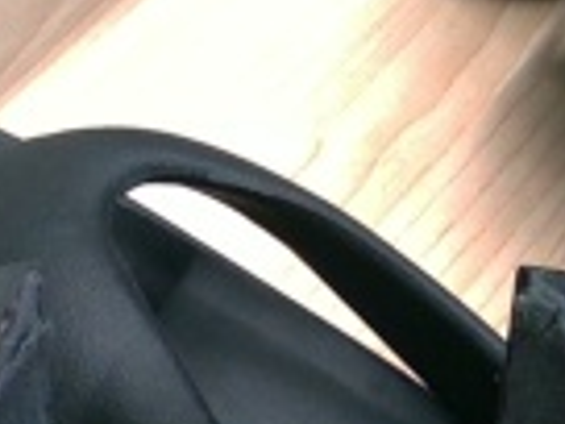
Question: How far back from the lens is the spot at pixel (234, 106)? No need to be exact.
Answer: Around 26 centimeters.

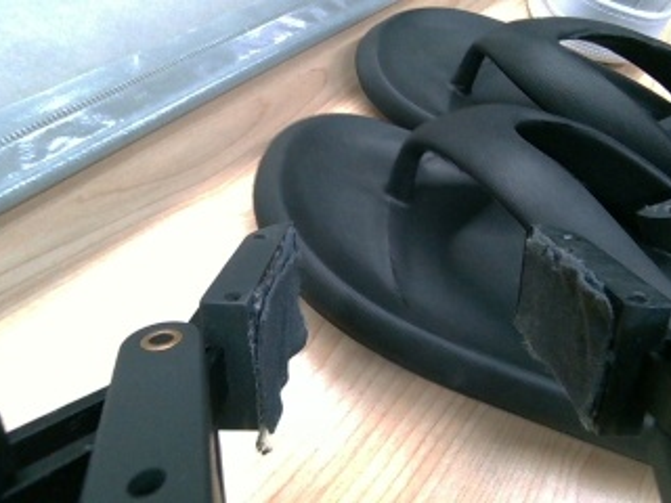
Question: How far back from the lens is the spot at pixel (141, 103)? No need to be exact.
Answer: Around 21 centimeters.

